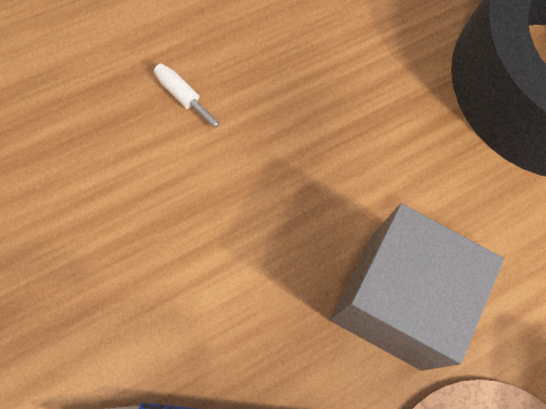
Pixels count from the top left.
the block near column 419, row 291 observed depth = 234 mm
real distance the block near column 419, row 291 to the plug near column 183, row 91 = 150 mm
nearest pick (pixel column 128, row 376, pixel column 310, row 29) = Pixel column 128, row 376
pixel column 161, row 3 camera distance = 322 mm
